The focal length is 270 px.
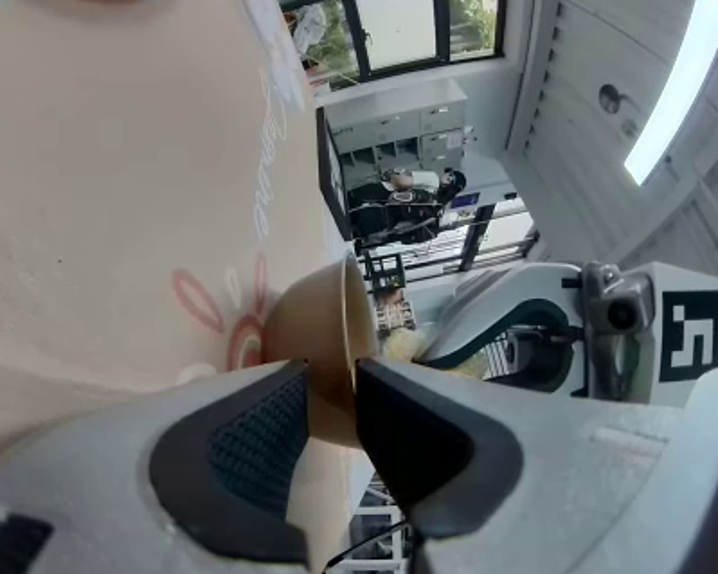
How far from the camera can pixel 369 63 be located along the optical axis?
87.27 inches

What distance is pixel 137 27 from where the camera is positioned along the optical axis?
52 mm

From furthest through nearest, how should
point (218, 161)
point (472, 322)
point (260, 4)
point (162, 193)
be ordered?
point (260, 4)
point (472, 322)
point (218, 161)
point (162, 193)

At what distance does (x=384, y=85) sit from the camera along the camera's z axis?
7.474 feet

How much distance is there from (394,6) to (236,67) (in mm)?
2887

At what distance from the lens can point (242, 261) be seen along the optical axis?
131 mm

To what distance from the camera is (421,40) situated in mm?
2015

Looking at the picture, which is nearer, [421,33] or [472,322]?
[472,322]

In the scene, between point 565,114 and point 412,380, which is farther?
point 565,114

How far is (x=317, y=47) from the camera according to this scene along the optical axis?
1.981 metres

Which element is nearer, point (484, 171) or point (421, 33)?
point (421, 33)

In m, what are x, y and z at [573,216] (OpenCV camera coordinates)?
(2.439, -0.675, 2.615)

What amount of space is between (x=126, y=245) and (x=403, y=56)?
3201mm

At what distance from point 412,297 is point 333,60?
14.465 ft

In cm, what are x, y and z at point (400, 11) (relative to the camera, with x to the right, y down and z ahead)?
(46.8, -252.0, 172.9)

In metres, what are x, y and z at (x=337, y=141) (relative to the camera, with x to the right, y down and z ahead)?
(-0.189, -1.371, 2.307)

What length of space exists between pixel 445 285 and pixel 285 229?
18.325 ft

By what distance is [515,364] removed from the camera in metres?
0.210

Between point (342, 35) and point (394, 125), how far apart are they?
3.516ft

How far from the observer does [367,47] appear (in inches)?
80.65

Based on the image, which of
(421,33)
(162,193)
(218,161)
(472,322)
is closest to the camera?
(162,193)

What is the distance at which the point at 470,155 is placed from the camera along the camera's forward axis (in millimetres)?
3283

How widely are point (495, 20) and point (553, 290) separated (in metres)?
3.428
